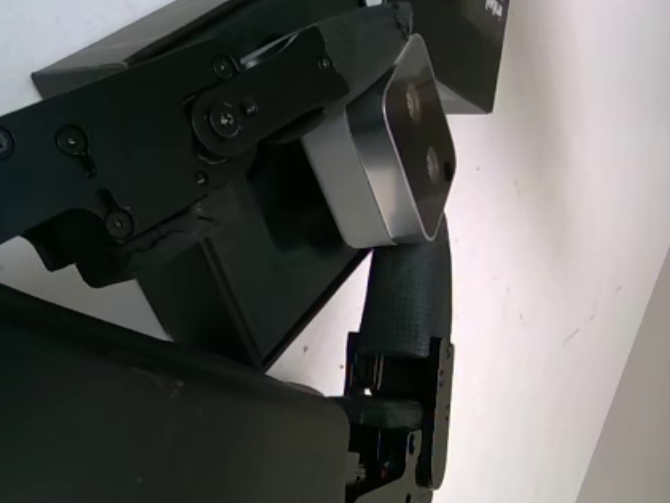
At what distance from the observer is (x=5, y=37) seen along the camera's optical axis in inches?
5.41

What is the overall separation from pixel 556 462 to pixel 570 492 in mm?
93

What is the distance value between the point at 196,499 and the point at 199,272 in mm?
86

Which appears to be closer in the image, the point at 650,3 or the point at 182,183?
the point at 182,183

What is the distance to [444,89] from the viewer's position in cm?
24.1

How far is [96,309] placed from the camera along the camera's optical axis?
0.167m

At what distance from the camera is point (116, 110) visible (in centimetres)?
7.9

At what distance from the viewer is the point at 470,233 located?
0.367 m

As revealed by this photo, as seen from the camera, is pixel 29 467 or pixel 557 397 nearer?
pixel 29 467

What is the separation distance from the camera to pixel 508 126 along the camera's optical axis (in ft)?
1.289

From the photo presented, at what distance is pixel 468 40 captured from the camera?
249 mm

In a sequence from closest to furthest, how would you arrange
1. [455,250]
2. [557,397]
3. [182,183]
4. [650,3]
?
[182,183] < [455,250] < [557,397] < [650,3]

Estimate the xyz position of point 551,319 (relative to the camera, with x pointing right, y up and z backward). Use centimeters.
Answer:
(17.5, -5.5, -51.9)

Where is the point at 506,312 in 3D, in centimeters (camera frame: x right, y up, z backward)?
(11.6, -4.2, -43.4)

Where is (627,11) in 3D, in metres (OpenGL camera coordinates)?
(0.275, 0.225, -0.599)

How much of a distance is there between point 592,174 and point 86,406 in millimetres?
568

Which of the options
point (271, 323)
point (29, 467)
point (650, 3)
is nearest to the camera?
point (29, 467)

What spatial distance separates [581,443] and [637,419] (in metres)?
0.258

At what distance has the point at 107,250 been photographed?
81 mm

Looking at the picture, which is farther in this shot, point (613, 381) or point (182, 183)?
point (613, 381)

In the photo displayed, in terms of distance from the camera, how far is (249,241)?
0.517 feet

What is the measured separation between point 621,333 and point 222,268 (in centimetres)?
71.3

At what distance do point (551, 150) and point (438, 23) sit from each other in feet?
0.872
